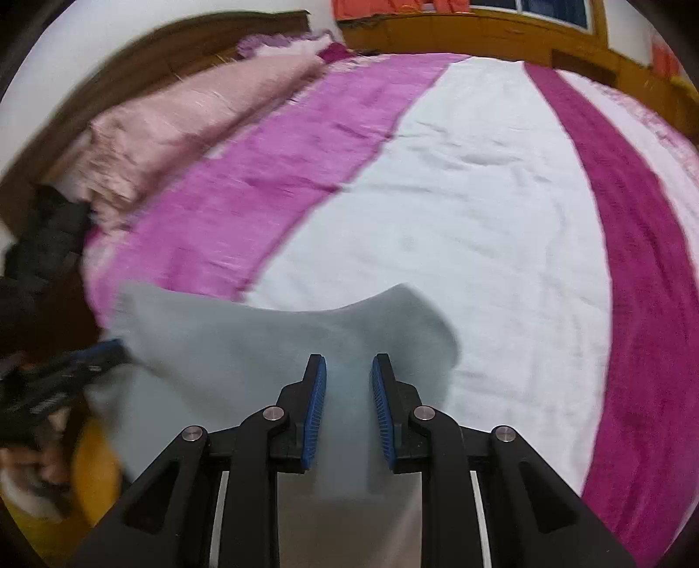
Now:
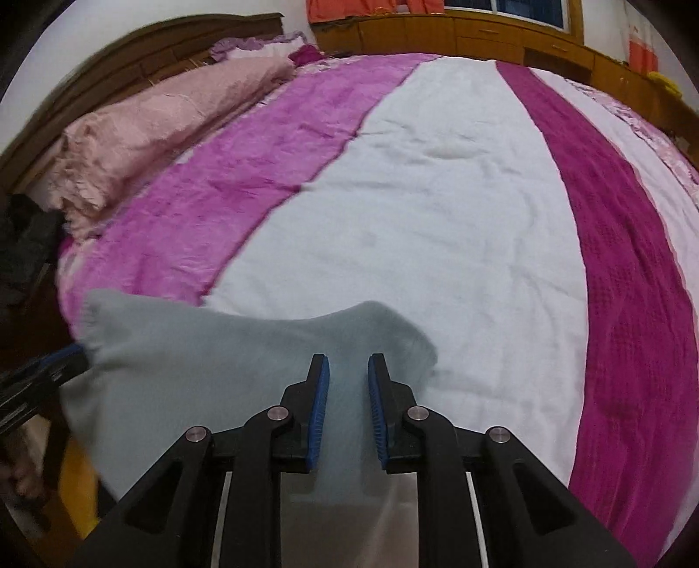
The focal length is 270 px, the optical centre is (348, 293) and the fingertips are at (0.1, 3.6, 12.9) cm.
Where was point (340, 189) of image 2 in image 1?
[378, 191]
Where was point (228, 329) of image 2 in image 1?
[256, 321]
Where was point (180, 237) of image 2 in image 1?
[215, 232]
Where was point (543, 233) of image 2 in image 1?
[572, 243]
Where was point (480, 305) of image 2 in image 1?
[513, 312]
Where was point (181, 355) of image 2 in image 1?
[207, 347]
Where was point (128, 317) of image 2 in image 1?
[156, 308]
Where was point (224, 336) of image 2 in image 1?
[252, 329]
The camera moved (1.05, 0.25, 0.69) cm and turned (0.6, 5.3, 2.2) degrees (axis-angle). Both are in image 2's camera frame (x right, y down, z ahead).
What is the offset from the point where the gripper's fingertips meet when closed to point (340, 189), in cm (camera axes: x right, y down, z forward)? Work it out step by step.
In image 1: (378, 191)
Lens distortion: small
With the camera's turn undone = (378, 191) rotated by (-0.6, -5.3, -2.2) degrees = (349, 194)
Disparity in x = 349 - 340 = 9 px, too small to triangulate
Depth by eye: about 25.7 cm
Right of the camera: about -0.9 cm
Down from the camera: about -10.5 cm
Offset = (right, down, depth) - fingertips = (-0.9, -10.5, 25.7) - (0.1, 3.6, 12.9) = (-1.0, -14.1, 12.8) cm
Between the fingers? no
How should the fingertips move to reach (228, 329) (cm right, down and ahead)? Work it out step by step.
In image 1: (256, 321)
Lens distortion: too large to triangulate
Depth by eye: about 15.3 cm
Right of the camera: about -7.4 cm
Down from the camera: about 2.2 cm
Offset = (right, down, depth) - fingertips = (-7.4, 2.2, 15.3) - (0.1, 3.6, 12.9) = (-7.5, -1.4, 2.4) cm
Between the fingers? no
